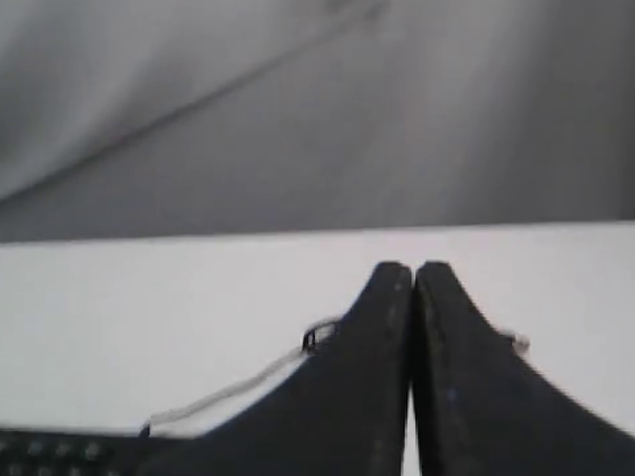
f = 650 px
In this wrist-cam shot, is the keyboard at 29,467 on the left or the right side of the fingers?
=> left
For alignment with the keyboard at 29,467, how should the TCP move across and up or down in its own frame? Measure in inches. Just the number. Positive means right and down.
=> (-8.6, 9.1)
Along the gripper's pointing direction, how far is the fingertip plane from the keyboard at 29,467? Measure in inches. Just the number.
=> 7.9
